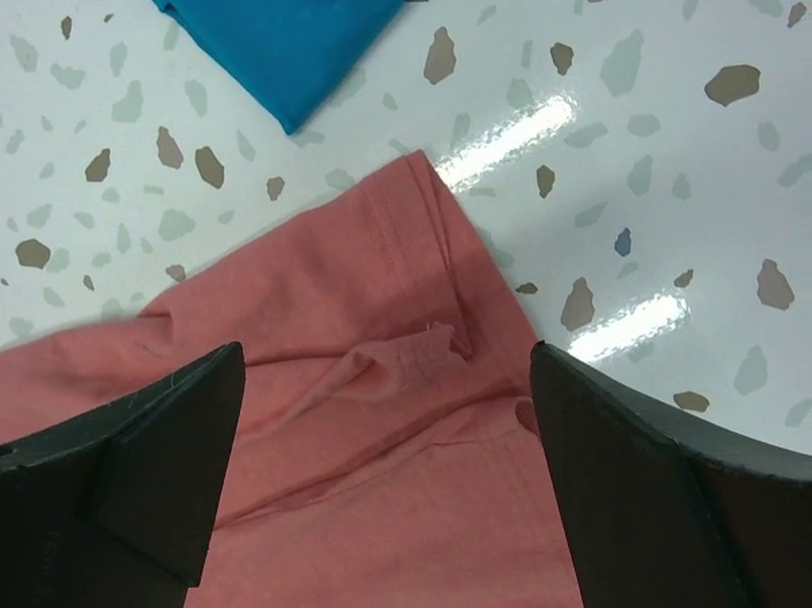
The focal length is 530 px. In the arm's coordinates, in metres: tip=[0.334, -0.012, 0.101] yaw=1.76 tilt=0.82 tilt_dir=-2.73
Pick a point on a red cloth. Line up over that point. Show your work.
Red cloth: at (387, 484)
Going straight down, the gripper lands at: (431, 319)
Error right in the image ~ -0.020 m
Error up in the image ~ -0.079 m
Image right, in the arm's axes = (cos(yaw), sin(yaw)) = (cos(1.76), sin(1.76)) = (-0.188, 0.982)
Image up, in the arm's axes = (-sin(yaw), cos(yaw)) = (-0.982, -0.188)
Move = error right * image right + error up * image up = -0.020 * (-0.188, 0.982) + (-0.079) * (-0.982, -0.188) = (0.081, -0.005) m
Target = tip + move = (0.334, -0.012) + (0.081, -0.005) = (0.415, -0.017) m
Distance to move = sqrt(0.081**2 + (-0.005)**2) = 0.081 m
Lined up before the move (within 0.02 m)? 0.081 >= 0.02, so no
